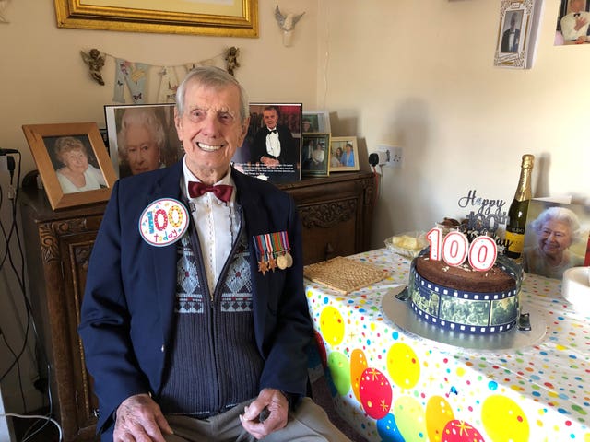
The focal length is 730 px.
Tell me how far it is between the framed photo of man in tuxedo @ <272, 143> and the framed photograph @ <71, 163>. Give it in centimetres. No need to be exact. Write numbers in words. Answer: fifty-eight centimetres
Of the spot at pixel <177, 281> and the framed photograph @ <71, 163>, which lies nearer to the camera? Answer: the spot at pixel <177, 281>
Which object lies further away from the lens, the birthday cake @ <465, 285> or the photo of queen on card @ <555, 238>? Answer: the photo of queen on card
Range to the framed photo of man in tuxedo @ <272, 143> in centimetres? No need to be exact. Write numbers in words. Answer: two hundred twelve centimetres
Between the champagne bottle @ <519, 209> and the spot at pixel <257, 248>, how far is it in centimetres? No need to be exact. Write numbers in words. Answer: sixty-six centimetres
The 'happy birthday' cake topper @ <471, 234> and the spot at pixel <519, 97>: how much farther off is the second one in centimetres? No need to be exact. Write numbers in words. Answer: twenty-nine centimetres
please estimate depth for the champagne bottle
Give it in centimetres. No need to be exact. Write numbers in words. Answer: one hundred seventy-five centimetres
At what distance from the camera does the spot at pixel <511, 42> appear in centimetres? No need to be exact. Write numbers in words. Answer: one hundred eighty-two centimetres
